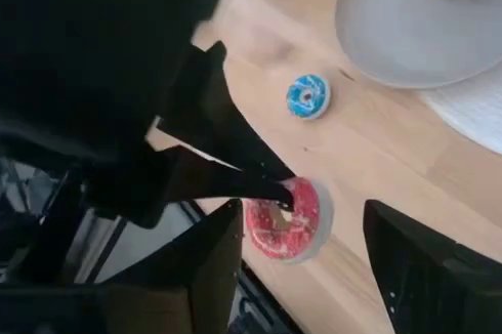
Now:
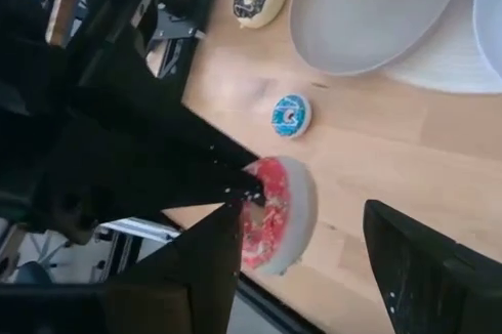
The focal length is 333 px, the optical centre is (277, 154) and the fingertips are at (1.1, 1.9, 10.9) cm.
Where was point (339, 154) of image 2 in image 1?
[345, 154]
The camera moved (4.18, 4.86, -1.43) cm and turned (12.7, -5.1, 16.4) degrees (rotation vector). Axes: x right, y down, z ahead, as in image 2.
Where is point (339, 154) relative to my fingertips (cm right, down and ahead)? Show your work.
Same point in image 1: (345, 154)
Lens distortion: small
Corrected for the turn = (345, 154) rotated by (-12.7, 5.1, -16.4) degrees = (386, 204)
Disparity in y = 204 − 154 = 50 px
Pixels from centre = 204 − 154 = 50 px
Depth = (focal length × move down − pixels from centre × move ahead) ÷ disparity = (333 × 4.86 − 50 × (-1.43)) ÷ 50 = (1618.38 − (-71.5)) ÷ 50 = 1689.88 ÷ 50 = 33.8 cm
Right of the camera = (x − centre x) × depth ÷ focal length = (339 − 277) × 33.8 ÷ 333 = 6.3 cm
Down from the camera = (y − centre y) × depth ÷ focal length = (154 − 154) × 33.8 ÷ 333 = 0.0 cm
Offset = (right, down, depth) − fingertips = (6.3, 0.0, 33.8) − (1.1, 1.9, 10.9) = (5.2, -1.9, 22.9) cm
Between the fingers? no
